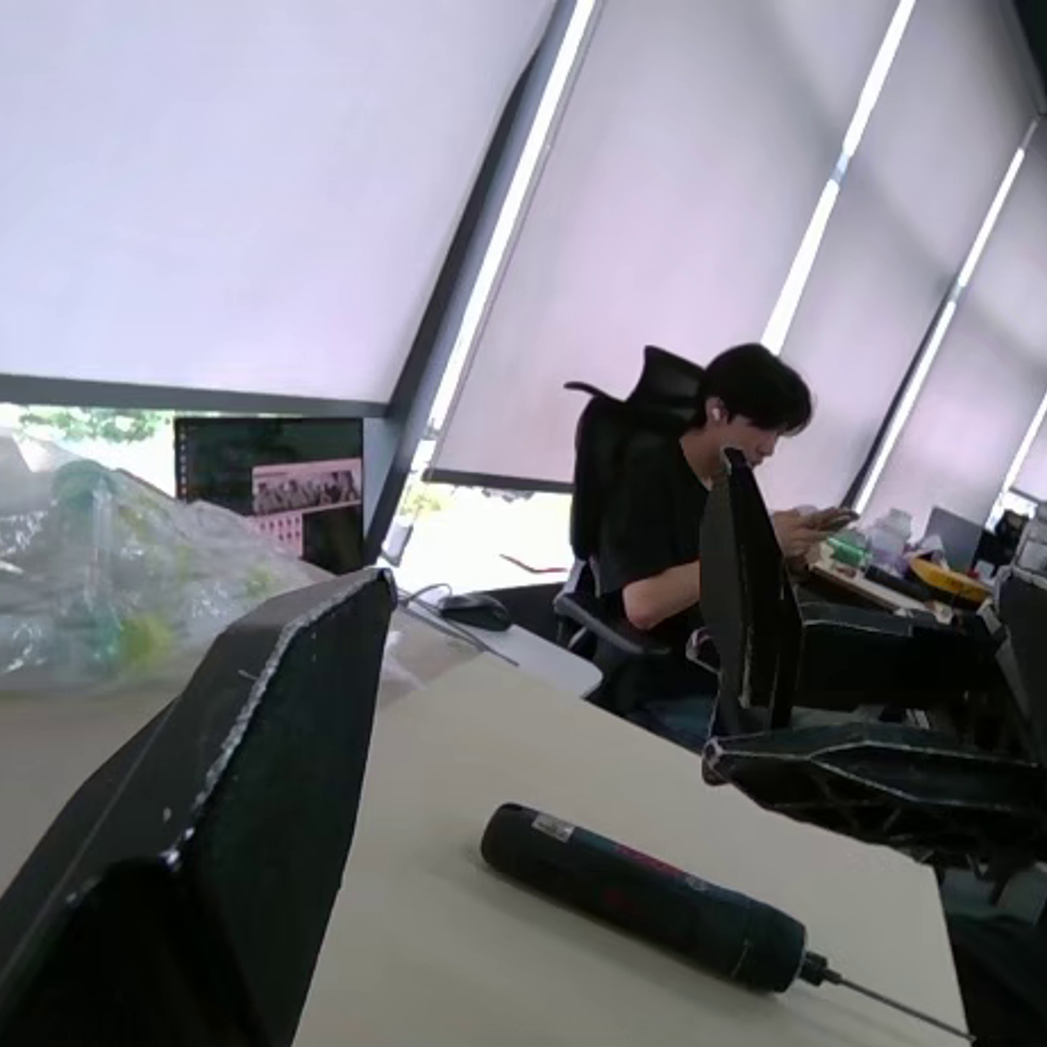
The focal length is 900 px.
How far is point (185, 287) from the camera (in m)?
1.06
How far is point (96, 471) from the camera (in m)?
0.54
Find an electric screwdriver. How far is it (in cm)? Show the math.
Position in the image: (643, 900)
Opposite edges: (711, 970), (745, 895)
Size in pixels = sqrt((745 - 711)^2 + (970 - 895)^2) = 82 px
Real size ≈ 4.0 cm
Depth = focal length * real size / size in pixels = 900 * 4.0 / 82 = 43.9 cm
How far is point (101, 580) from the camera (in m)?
0.50
